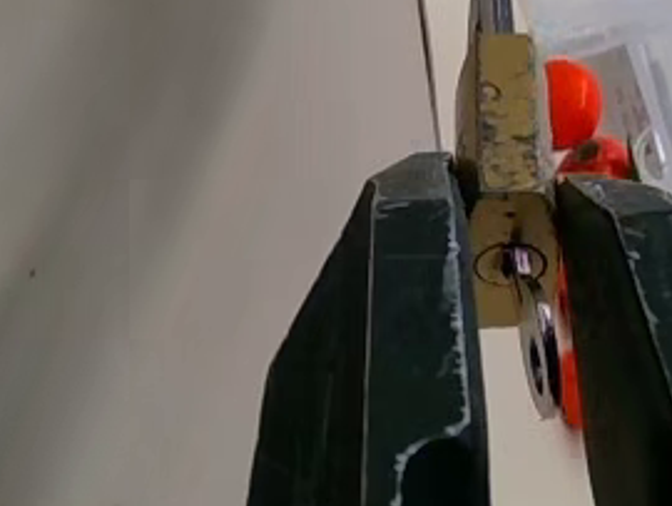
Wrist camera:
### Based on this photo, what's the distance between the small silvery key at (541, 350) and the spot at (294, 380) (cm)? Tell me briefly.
Around 3.9 cm, point to point.

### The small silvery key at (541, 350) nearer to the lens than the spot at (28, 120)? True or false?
true

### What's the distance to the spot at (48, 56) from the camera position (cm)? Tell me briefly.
Approximately 19.4 cm.

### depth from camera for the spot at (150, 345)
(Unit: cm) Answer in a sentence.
The camera is 20.1 cm from the spot at (150, 345).

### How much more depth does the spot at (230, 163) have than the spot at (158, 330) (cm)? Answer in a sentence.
The spot at (230, 163) sits 3.4 cm further back.

